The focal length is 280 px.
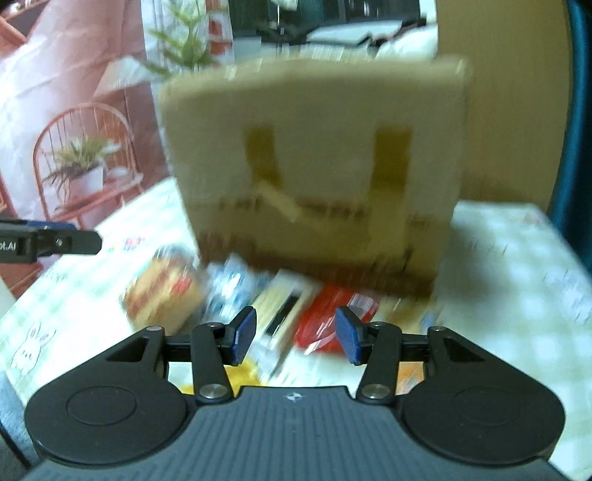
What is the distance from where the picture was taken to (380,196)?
8.15 inches

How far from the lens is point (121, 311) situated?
27.7 cm

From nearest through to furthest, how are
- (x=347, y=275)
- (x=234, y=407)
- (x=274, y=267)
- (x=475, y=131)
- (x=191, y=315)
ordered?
(x=234, y=407), (x=191, y=315), (x=347, y=275), (x=274, y=267), (x=475, y=131)

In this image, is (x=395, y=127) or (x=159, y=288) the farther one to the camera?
(x=159, y=288)

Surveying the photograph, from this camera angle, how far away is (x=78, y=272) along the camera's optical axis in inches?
13.84

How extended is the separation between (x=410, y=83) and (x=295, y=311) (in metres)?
0.206

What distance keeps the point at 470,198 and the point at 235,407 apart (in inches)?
26.78

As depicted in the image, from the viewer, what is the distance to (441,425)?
0.041m

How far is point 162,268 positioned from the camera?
0.792 ft

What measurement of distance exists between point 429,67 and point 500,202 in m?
0.526

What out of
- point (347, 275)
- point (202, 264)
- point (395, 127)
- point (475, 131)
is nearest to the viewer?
point (395, 127)

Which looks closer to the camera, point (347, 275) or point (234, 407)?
point (234, 407)

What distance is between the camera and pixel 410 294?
0.827 feet

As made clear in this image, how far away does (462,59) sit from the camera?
39.5 cm

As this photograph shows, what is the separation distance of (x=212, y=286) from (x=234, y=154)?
0.418 feet

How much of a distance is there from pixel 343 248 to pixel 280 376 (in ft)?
0.413

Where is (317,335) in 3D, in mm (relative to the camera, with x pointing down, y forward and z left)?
(76, 225, -19)

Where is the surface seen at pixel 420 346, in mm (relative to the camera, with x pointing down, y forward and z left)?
(34, 83, -43)

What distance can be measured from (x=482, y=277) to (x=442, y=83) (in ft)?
0.739

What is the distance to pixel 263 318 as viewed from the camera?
23.7 centimetres

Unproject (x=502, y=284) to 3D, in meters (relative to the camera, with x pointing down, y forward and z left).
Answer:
(0.044, 0.250, -0.239)

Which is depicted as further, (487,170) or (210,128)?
(487,170)

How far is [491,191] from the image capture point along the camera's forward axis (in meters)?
0.506
